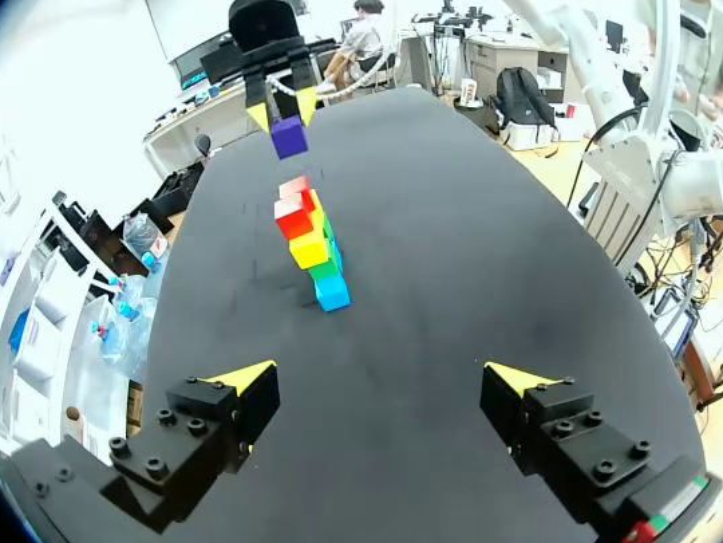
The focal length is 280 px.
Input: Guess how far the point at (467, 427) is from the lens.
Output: I'd say 214 millimeters.
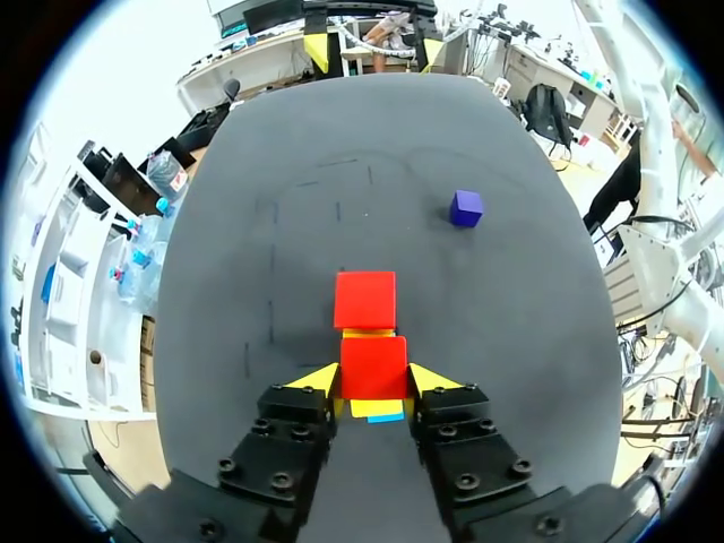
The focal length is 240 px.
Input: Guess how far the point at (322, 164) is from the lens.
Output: I'd say 319 millimeters.
